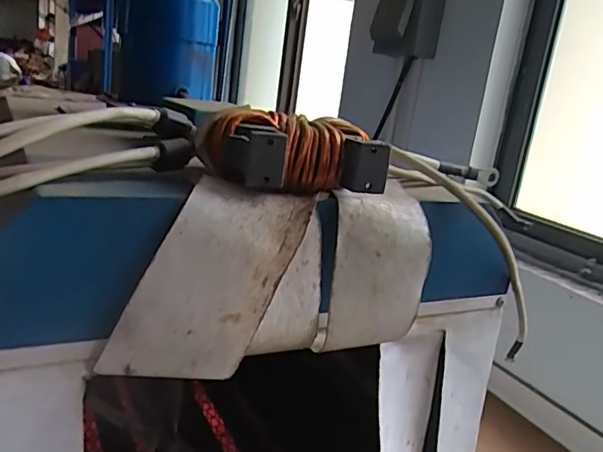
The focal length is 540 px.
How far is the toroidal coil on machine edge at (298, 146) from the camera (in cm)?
38.4
